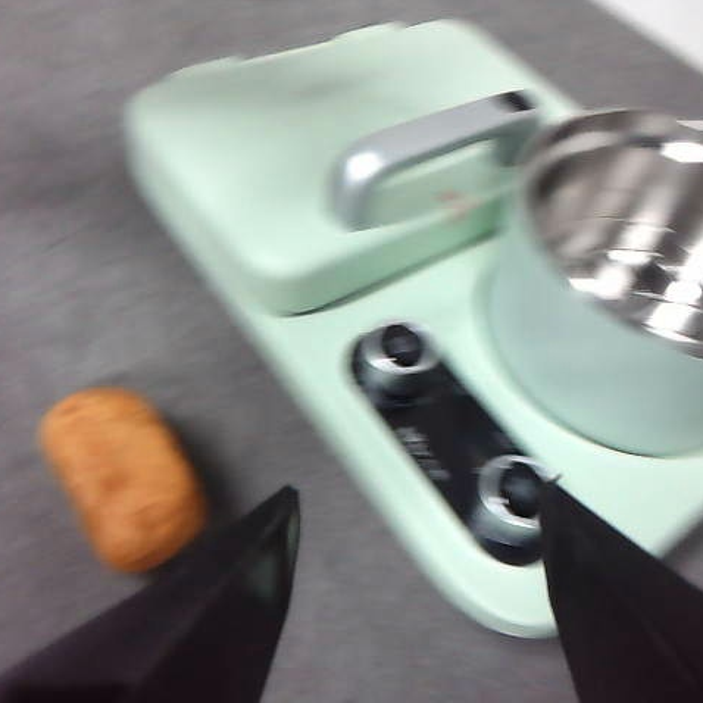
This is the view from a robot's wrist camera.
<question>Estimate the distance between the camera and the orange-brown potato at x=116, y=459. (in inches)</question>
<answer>11.4</answer>
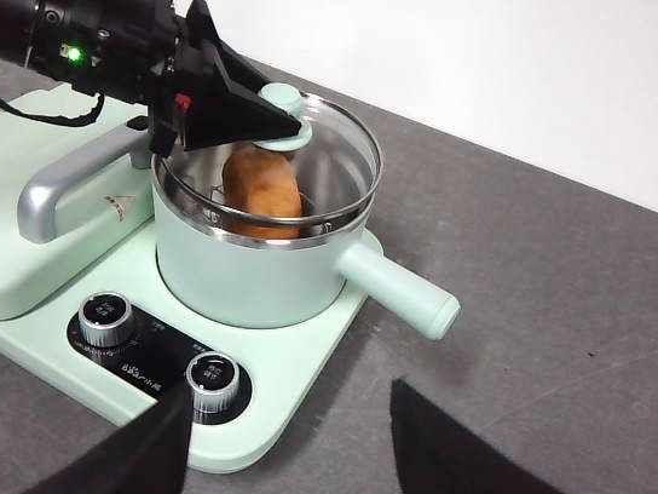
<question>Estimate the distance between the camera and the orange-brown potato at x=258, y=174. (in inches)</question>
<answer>14.7</answer>
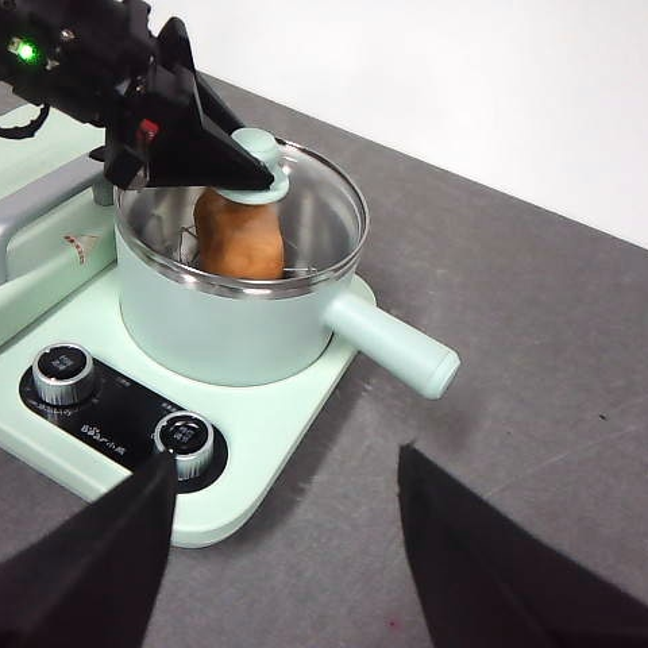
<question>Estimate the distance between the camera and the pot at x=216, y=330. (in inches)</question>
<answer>14.0</answer>
